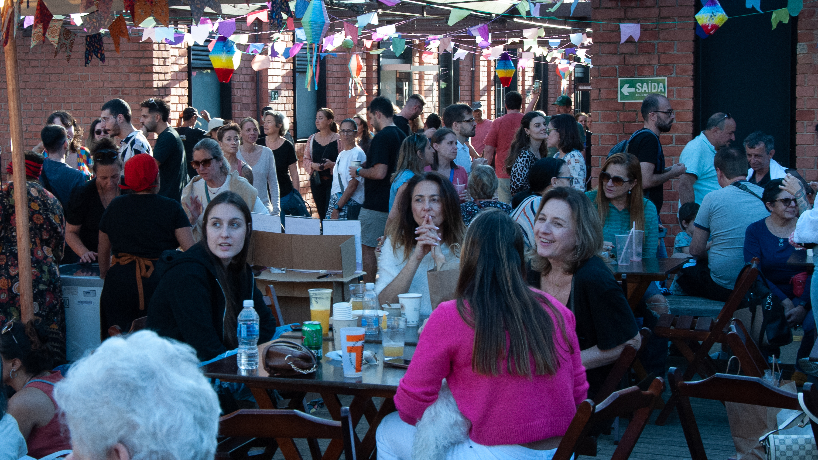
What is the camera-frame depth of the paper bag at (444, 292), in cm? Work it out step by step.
Opposite edges: (433, 269), (433, 311)
Real span across the view ~ 19.9 cm
Span in the image = 311 - 269 = 42 px
Focal length ~ 890 px
Distance from the camera = focal length * real span / span in the image = 890 * 19.9 / 42 = 421.7 cm
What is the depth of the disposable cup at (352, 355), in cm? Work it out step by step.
Opposite edges: (352, 327), (352, 377)
Real span across the view ~ 19.5 cm
Span in the image = 377 - 327 = 50 px
Distance from the camera = focal length * real span / span in the image = 890 * 19.5 / 50 = 347.1 cm
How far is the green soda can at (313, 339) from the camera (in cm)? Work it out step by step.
Opposite edges: (318, 321), (318, 358)
Real span across the view ~ 16.2 cm
Span in the image = 358 - 321 = 37 px
Distance from the camera = focal length * real span / span in the image = 890 * 16.2 / 37 = 389.7 cm
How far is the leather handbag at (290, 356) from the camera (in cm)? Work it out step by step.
Opposite edges: (263, 360), (318, 361)
Real span across the view ~ 21.6 cm
Span in the image = sqrt((318 - 263)**2 + (361 - 360)**2) = 55 px
Distance from the camera = focal length * real span / span in the image = 890 * 21.6 / 55 = 349.5 cm
